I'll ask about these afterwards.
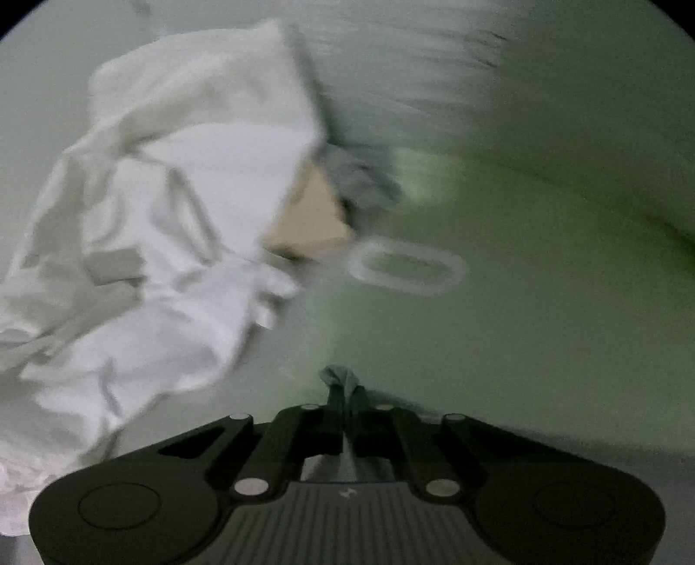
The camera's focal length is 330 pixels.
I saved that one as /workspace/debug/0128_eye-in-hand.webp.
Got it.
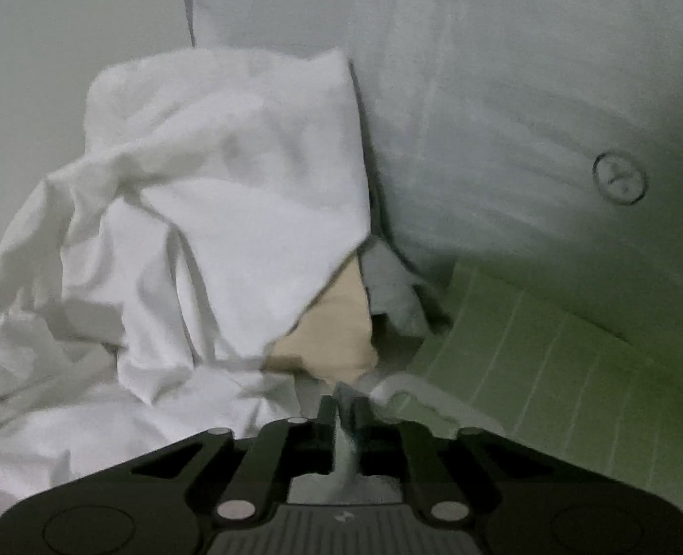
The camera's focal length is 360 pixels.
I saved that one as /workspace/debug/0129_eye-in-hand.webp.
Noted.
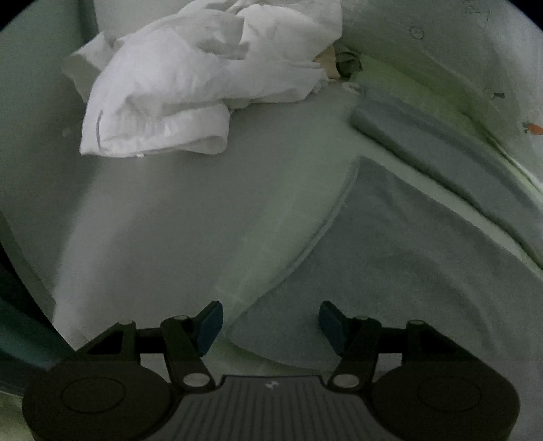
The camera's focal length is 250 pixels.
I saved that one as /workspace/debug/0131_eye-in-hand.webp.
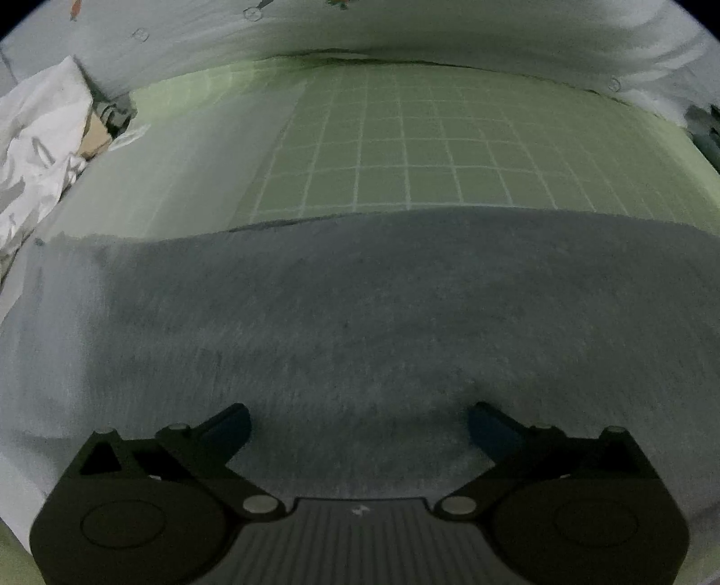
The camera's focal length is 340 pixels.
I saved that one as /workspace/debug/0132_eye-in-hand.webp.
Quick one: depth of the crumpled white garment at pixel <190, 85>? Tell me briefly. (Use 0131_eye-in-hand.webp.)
About 0.192 m.
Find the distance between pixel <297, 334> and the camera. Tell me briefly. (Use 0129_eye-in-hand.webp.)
I'd say 0.237 m.
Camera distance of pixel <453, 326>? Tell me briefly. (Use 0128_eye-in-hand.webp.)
Roughly 0.197 m.
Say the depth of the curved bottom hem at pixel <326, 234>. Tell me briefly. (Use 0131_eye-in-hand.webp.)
The camera is 0.213 m from the curved bottom hem at pixel <326, 234>.
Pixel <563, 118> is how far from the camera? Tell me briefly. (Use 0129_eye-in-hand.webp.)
Roughly 0.143 m.
